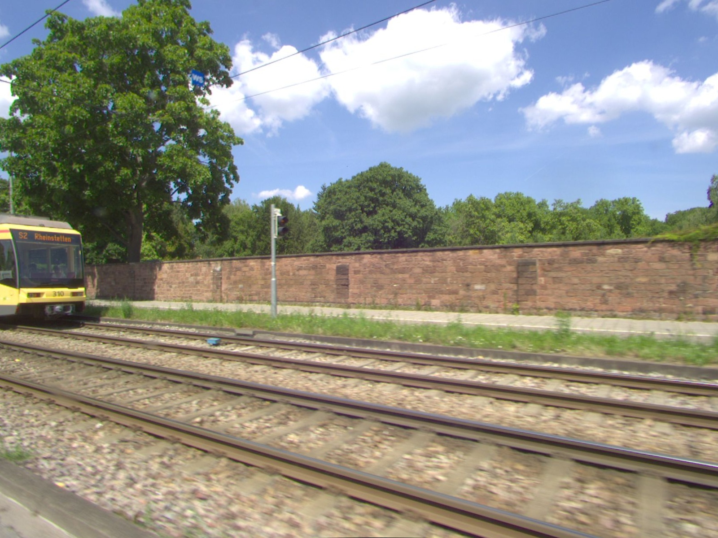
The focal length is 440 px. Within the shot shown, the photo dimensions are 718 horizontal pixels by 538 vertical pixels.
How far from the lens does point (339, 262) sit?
17.2m

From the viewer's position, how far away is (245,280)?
66.4 feet

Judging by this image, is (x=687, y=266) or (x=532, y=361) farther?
(x=687, y=266)

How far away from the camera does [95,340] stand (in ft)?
36.8

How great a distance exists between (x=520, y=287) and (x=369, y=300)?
5.53 metres

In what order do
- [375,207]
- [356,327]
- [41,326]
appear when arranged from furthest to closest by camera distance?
[375,207] > [41,326] > [356,327]

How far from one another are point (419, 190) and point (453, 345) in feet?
201

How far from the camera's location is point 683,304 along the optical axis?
36.4ft

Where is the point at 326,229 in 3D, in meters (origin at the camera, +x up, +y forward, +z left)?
(5.42, 63.05, 4.48)

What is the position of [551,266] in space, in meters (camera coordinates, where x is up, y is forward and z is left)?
(0.08, 12.91, -5.72)

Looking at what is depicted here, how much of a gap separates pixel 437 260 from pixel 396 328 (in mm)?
5450

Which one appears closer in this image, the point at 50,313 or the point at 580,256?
the point at 580,256

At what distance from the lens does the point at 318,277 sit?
1782 cm

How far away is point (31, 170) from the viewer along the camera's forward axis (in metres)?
24.7

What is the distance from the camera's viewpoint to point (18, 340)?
37.6 ft

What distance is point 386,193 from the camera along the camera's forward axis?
6136cm

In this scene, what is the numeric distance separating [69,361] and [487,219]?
73847mm

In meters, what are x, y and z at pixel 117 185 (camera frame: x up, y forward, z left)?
(4.00, 22.43, 12.02)

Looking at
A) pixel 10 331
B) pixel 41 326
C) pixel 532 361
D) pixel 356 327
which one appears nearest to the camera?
pixel 532 361

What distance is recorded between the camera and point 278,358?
8704mm

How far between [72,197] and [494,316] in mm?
23310

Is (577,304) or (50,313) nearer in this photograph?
(577,304)

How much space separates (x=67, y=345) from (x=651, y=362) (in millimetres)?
11994
